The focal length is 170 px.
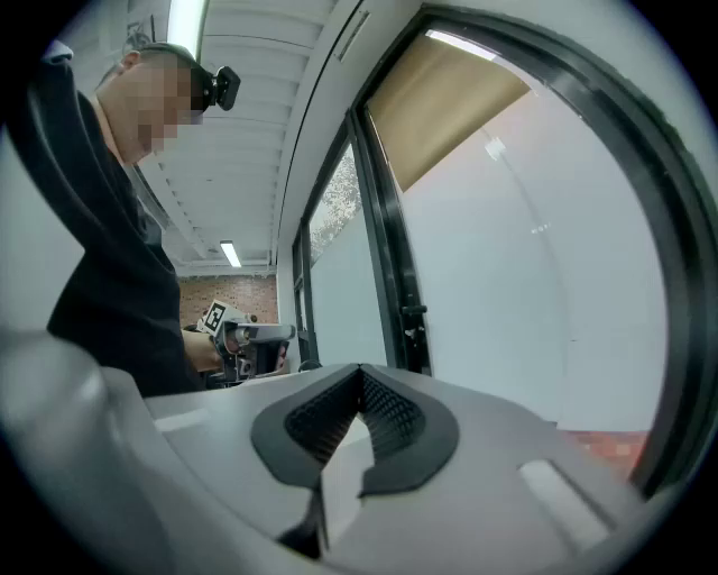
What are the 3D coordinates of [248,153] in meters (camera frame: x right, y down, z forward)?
(-1.214, -1.425, 1.375)

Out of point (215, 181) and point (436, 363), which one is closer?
point (436, 363)

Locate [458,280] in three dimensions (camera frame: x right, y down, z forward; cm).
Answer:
(29.8, -1.1, 47.1)

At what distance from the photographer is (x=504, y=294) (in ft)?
1.15

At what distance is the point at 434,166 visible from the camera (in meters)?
0.50

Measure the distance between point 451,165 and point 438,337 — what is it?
574 mm

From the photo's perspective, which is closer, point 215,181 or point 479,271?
point 479,271

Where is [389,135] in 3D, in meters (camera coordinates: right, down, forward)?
(0.145, -0.720, 0.660)

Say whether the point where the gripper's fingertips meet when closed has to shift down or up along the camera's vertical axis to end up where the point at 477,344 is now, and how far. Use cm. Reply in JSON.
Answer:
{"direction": "down", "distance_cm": 11.9}

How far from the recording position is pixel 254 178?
5.669 ft

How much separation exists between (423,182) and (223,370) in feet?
2.58

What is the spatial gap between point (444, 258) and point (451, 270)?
0.04 m

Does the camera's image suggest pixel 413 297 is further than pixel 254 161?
No

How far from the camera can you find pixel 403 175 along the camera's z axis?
627 mm

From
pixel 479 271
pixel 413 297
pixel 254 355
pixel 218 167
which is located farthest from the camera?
pixel 218 167

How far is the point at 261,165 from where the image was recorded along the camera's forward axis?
158.6cm

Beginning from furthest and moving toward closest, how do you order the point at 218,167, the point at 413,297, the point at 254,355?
1. the point at 218,167
2. the point at 413,297
3. the point at 254,355

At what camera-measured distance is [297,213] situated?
2.47m

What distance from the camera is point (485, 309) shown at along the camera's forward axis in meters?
0.40

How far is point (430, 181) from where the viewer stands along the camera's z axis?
20.72 inches

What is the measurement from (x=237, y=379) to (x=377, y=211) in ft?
2.53

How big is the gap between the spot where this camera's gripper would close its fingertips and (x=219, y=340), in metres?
0.29

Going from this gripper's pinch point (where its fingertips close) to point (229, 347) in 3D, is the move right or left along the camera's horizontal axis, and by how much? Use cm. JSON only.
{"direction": "left", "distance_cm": 22.2}

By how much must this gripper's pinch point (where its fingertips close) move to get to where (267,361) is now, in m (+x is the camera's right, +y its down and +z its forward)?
(-0.170, 0.095, 0.179)

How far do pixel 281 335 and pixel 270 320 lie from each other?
4.45 metres

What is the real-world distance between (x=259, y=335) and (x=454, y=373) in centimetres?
56.2

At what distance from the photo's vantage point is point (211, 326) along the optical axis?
25.6 centimetres
